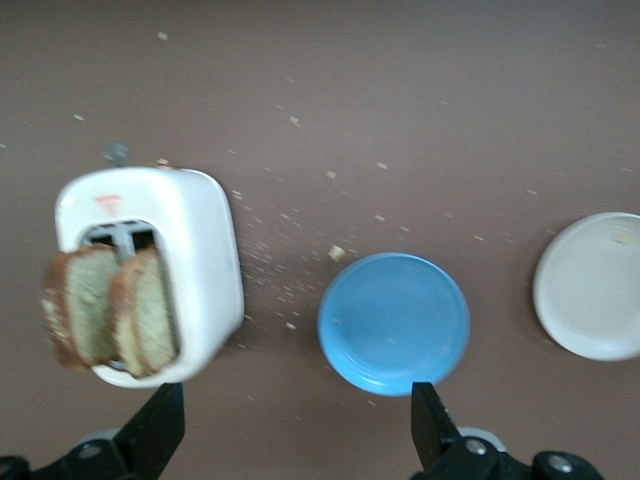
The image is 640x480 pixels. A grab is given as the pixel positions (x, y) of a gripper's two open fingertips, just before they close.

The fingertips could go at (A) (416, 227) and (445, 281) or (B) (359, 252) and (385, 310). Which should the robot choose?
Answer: B

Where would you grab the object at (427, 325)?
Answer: [[346, 261], [385, 309]]

